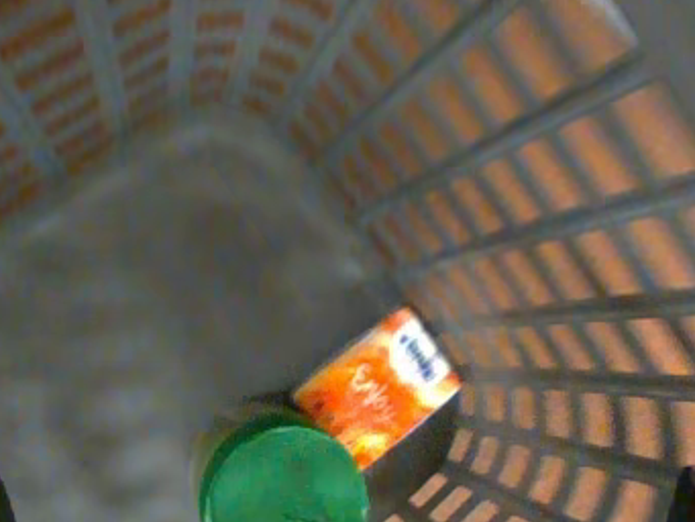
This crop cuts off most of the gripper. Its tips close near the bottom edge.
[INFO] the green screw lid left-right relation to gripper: left
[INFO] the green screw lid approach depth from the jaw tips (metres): 0.126
